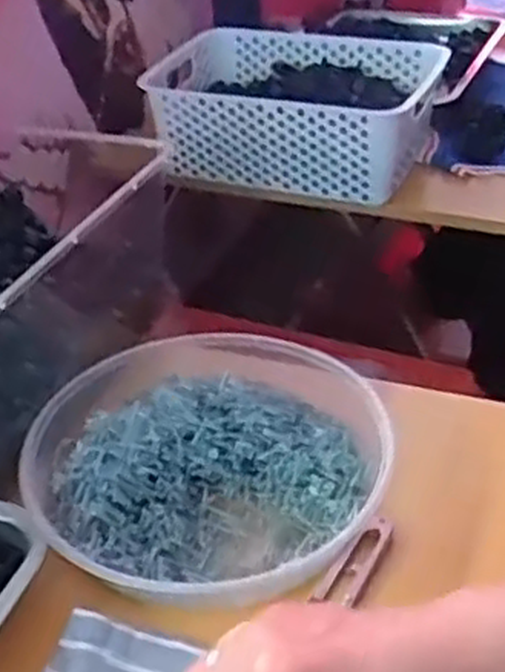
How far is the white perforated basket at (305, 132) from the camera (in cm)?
102.7
